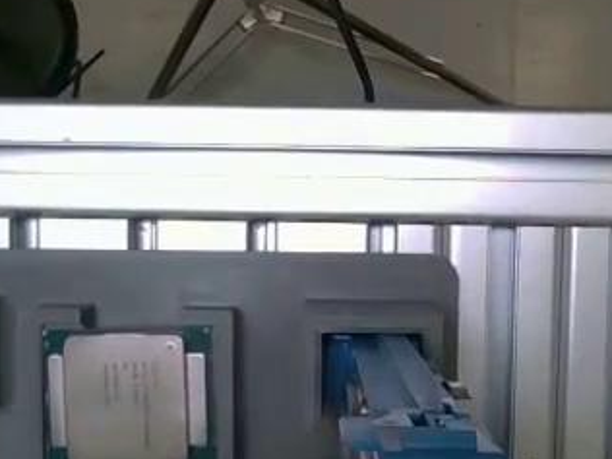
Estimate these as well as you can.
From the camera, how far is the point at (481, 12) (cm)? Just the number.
106.8
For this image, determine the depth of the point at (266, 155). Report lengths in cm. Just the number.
25.3
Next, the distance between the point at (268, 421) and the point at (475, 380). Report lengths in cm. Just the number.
7.0
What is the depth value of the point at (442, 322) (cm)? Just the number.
23.3
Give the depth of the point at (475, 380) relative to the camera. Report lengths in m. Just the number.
0.248
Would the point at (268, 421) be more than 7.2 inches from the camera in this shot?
yes
